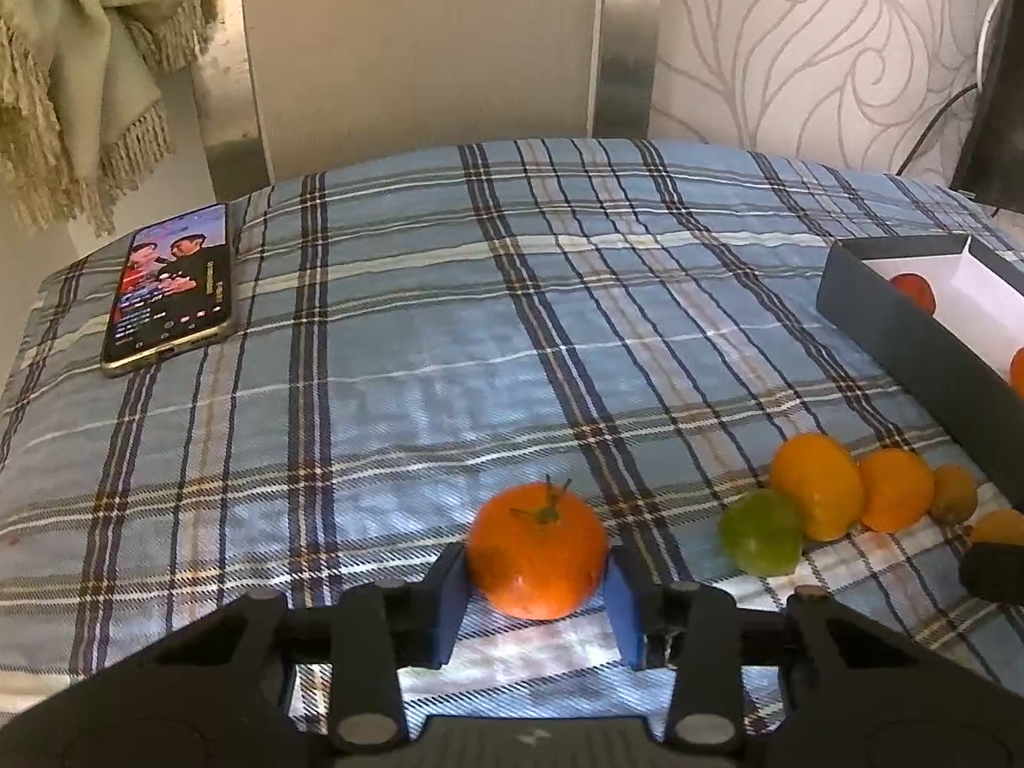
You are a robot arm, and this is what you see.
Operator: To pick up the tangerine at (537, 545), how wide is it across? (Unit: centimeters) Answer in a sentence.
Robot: From the image, the width of the tangerine at (537, 545) is estimated at 3.5 centimeters.
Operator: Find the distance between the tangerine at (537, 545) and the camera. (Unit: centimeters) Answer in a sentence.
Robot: Along the camera's viewing axis, the tangerine at (537, 545) is 13.6 centimeters out.
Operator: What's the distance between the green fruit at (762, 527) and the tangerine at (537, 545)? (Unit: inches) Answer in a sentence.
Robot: The estimated distance from the tangerine at (537, 545) to the green fruit at (762, 527) is 2.9 inches.
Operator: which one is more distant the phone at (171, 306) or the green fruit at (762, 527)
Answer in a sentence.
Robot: Of the two, the phone at (171, 306) and the green fruit at (762, 527), the farther is the phone.
